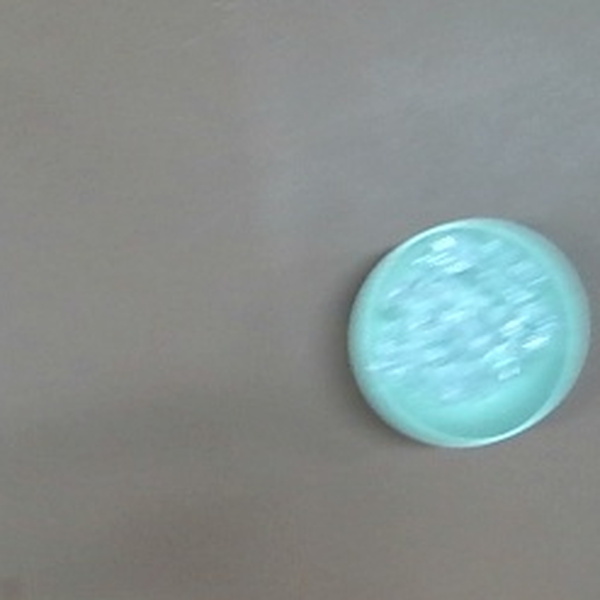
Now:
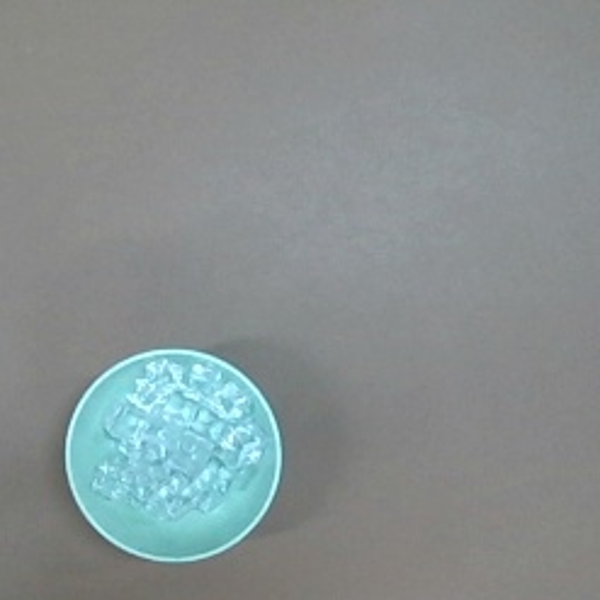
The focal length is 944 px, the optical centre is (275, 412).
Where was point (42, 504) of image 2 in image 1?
[309, 383]
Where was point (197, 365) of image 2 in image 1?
[490, 243]
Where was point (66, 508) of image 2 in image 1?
[344, 388]
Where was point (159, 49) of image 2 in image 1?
out of view
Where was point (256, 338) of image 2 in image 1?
[543, 219]
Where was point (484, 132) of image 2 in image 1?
out of view
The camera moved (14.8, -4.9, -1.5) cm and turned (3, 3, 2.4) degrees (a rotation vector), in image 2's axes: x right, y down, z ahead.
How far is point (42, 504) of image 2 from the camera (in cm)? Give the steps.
Match in image 1: (309, 383)
Lens distortion: small
Corrected for the turn = (309, 383) rotated by (-3, -3, -2.4) degrees = (259, 432)
Shift in x = 259 - 42 = 217 px
Pixels from centre = 259 - 275 = -16 px
Depth = (focal length × move right - pixels from centre × move ahead) / shift = (944 × 14.8 - (-16) × (-1.5)) / 217 = (13971.2 - 24) / 217 = 13947.2 / 217 = 64.3 cm
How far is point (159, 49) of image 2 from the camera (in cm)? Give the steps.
Match in image 1: out of view, so can't triangulate
Depth ≈ 60.6 cm
